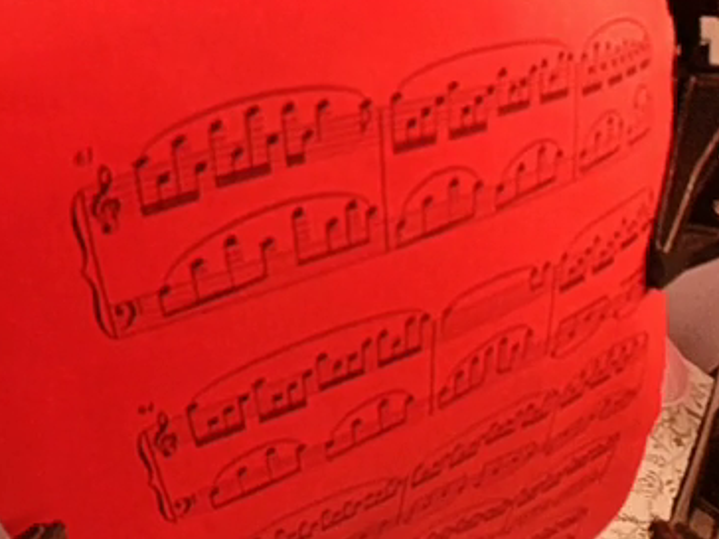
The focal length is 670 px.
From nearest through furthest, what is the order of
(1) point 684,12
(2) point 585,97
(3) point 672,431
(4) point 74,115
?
(4) point 74,115
(2) point 585,97
(1) point 684,12
(3) point 672,431

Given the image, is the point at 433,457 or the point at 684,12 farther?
the point at 684,12

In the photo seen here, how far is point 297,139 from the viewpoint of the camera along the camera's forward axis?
4.14 inches

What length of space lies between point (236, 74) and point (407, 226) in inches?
1.72

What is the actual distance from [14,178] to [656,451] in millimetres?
647

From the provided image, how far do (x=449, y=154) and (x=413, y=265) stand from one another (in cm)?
2.2

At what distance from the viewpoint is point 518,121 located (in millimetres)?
130

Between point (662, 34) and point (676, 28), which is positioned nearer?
point (662, 34)

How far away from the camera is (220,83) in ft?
0.313

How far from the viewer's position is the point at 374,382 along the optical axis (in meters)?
0.130

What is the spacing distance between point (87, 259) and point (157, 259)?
0.011 meters

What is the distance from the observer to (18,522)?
100 millimetres

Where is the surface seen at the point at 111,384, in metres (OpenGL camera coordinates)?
(-0.039, -0.018, -0.101)

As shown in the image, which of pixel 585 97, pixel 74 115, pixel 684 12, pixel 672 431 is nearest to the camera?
pixel 74 115

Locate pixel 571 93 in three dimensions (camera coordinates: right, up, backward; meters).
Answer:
(0.046, 0.038, -0.137)

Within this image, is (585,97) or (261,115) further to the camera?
(585,97)

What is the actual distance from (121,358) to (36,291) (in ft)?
0.057

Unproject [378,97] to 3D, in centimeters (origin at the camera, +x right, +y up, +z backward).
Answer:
(0.3, 2.9, -11.1)

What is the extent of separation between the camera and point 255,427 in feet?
0.385

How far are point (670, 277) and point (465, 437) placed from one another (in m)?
0.084

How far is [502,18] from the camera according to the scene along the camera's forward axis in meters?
0.119

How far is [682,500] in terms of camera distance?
548 millimetres

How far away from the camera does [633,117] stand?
0.507ft
